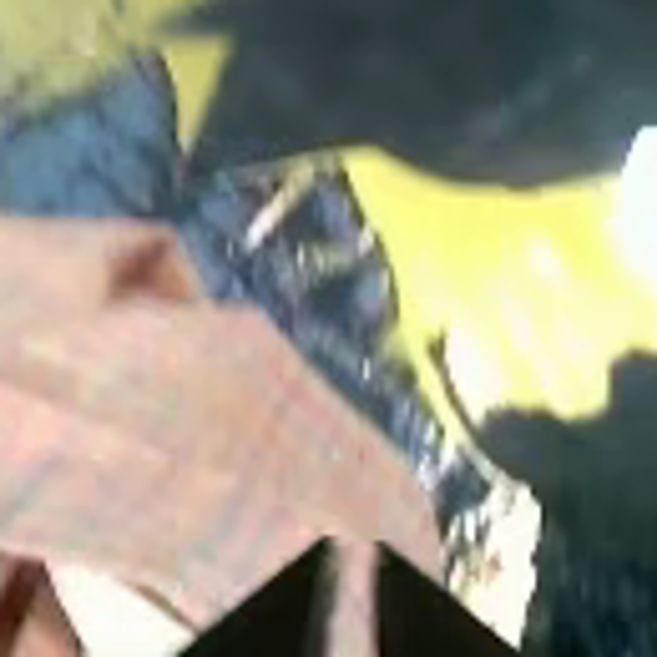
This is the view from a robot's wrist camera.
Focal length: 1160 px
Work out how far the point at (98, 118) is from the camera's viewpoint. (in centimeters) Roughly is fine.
About 52 centimeters from the camera.

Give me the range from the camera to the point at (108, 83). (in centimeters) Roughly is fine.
53 centimeters.

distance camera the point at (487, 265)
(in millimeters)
It's about 466 millimeters away.

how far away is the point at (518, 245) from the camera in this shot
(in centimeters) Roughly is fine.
47 centimeters from the camera.

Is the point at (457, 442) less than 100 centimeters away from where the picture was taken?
yes

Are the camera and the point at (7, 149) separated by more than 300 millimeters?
yes

